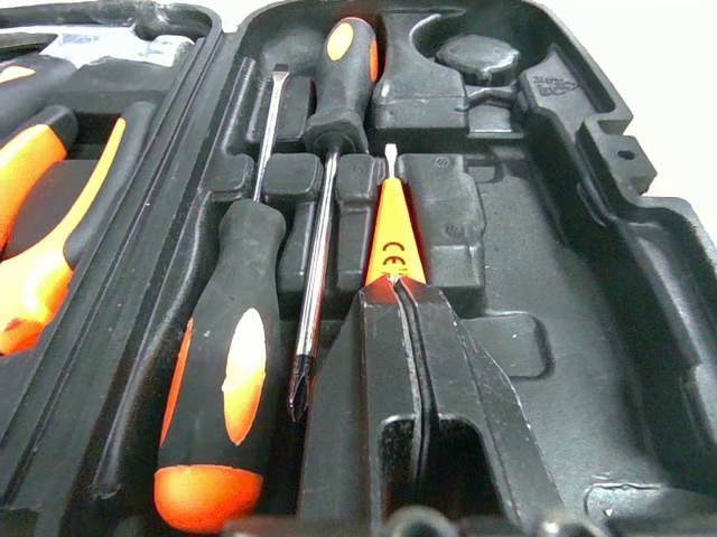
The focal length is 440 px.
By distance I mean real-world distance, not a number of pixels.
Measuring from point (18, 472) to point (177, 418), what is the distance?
0.028 metres

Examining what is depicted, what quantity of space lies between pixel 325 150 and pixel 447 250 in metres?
0.056

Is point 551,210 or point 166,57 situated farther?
point 166,57

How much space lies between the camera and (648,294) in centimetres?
10.1

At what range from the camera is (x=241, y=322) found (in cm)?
9.0

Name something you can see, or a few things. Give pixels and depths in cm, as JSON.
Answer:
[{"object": "tester screwdriver", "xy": [393, 242], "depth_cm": 11.0}]

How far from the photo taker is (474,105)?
6.37 inches

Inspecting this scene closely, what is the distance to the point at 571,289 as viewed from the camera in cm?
11.6

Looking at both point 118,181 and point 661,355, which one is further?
point 118,181

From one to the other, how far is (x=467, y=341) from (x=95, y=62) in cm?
18.8

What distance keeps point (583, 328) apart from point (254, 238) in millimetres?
84

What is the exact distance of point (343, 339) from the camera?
7.3 centimetres

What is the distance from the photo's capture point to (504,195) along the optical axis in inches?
5.45

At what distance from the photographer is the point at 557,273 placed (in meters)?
0.119

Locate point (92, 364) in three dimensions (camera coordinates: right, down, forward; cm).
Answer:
(-5.3, 1.9, 8.8)

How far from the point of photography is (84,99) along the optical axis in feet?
0.525

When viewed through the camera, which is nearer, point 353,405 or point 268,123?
point 353,405

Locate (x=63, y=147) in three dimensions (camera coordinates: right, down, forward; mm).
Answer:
(-100, -42, 150)
